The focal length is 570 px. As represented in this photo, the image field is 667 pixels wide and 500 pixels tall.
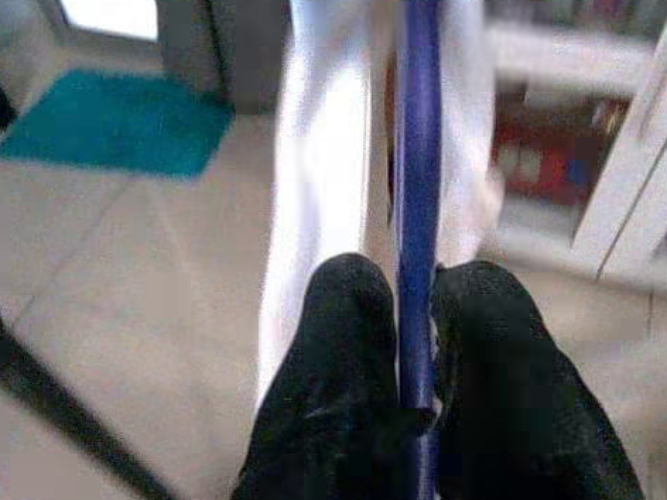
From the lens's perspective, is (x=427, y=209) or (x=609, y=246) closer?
(x=427, y=209)

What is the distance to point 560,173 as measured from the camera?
0.899m

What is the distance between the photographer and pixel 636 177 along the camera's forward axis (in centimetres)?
76.5

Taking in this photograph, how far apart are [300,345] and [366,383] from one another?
1.1 centimetres

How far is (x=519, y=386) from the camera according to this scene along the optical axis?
6.4 centimetres

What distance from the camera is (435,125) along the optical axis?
87mm

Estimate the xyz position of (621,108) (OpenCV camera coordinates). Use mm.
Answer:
(374, -185, 718)

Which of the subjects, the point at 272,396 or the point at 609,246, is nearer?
the point at 272,396

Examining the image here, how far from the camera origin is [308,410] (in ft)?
0.208

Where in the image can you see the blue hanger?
[420,123]

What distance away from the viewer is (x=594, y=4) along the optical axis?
0.691 m

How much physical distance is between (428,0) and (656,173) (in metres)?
0.784

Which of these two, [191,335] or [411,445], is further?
[191,335]

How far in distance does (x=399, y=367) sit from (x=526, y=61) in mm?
725

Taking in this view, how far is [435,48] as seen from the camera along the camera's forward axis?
8.8 centimetres

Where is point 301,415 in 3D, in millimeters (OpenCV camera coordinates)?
(-3, 18, 63)

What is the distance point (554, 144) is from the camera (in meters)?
0.859

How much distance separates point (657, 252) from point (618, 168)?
19.6cm
